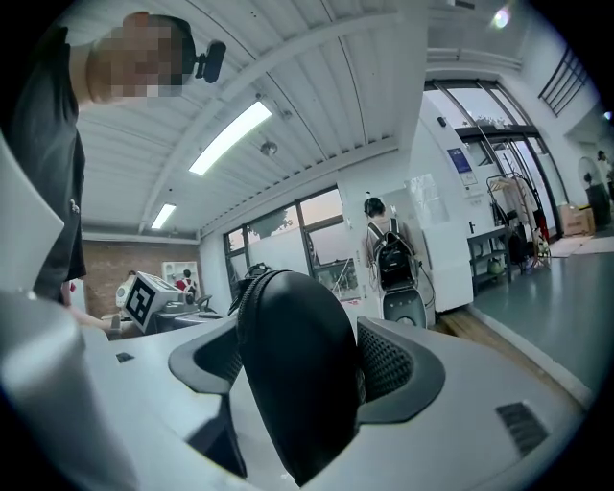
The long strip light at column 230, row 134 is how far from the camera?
Around 1.14 m
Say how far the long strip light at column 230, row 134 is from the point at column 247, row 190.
Around 1.72 m
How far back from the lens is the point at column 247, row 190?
Around 2.80 m
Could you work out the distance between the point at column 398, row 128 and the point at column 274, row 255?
Around 3.30 m
